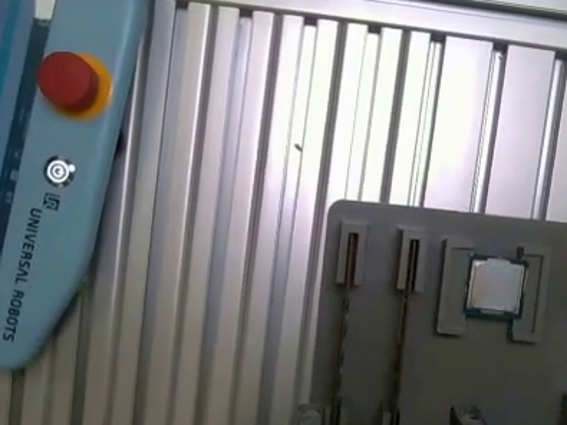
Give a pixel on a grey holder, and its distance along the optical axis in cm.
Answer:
(460, 374), 34.0 cm

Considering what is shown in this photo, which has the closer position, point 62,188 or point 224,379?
point 62,188

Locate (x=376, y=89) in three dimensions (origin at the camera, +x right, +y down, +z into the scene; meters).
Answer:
(0.058, -0.076, 0.356)

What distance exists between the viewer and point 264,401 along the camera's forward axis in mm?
359

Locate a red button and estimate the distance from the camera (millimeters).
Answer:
(69, 78), 319 millimeters

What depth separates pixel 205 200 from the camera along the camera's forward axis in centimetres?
36.5

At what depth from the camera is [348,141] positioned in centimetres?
35.8

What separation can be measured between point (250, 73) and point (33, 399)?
250mm

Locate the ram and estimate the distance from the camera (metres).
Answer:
(398, 346), 0.343 metres

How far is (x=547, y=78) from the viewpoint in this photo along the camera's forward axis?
1.134ft

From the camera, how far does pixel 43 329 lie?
34.3 centimetres

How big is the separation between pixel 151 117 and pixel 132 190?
0.154 feet

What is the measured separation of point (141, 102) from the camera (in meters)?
0.37

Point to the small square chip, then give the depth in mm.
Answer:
[495,287], 328 mm

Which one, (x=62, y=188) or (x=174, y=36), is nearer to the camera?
(x=62, y=188)

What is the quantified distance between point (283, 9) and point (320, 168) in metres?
0.10

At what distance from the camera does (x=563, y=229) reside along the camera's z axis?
0.34m

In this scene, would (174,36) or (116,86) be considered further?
(174,36)

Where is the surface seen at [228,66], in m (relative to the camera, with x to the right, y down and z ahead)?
(-0.033, -0.089, 0.365)

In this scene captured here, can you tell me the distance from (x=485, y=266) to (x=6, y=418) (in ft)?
1.05

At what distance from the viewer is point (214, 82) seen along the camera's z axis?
1.200 feet
